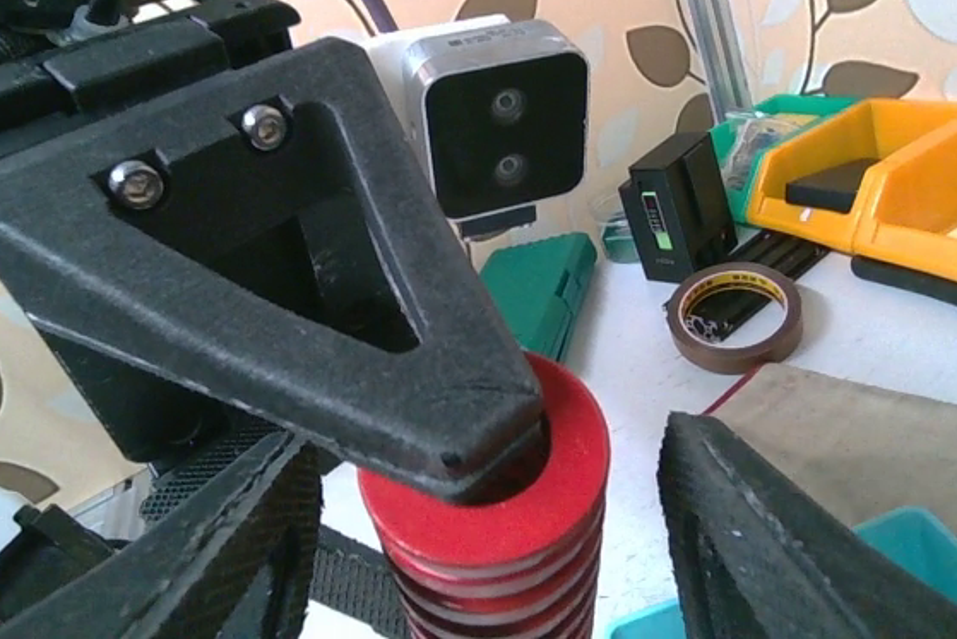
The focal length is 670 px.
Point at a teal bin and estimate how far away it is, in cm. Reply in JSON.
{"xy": [906, 535], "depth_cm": 27.5}
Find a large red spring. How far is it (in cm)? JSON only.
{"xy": [505, 569], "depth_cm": 7.0}
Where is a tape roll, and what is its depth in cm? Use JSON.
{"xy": [754, 278], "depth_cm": 53.5}
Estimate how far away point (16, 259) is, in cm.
8.9
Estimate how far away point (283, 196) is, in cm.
11.2
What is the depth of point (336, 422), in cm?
7.5
